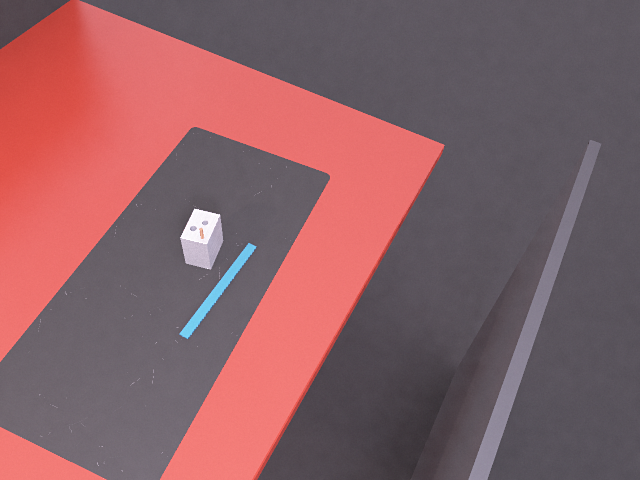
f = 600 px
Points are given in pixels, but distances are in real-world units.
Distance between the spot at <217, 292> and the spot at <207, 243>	86 mm
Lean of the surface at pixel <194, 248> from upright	0°
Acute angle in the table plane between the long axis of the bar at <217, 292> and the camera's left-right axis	62°
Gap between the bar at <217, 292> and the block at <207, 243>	27 mm
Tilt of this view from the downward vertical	36°
